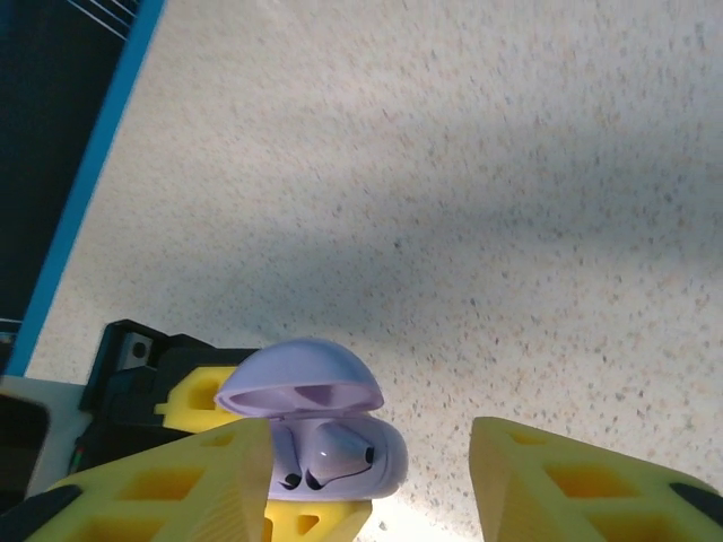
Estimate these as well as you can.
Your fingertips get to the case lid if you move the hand 1.6 cm left, 0.2 cm up and 1.9 cm forward.
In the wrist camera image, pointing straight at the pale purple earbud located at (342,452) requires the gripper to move down.
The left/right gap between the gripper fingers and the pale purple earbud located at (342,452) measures 0.6 cm left.
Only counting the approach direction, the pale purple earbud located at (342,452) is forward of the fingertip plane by 0.9 cm.
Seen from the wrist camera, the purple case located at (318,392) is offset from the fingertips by 1.3 cm left.
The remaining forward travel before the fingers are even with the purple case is 2.3 cm.
